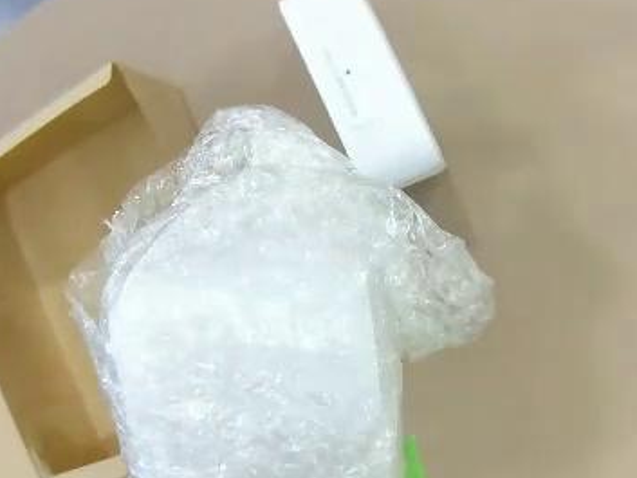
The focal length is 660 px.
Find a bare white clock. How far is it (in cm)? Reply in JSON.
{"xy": [361, 74], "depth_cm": 35.8}
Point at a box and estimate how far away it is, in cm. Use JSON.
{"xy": [2, 318], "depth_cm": 47.3}
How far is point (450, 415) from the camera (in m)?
0.438
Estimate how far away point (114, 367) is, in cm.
11.4
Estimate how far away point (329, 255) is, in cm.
11.1
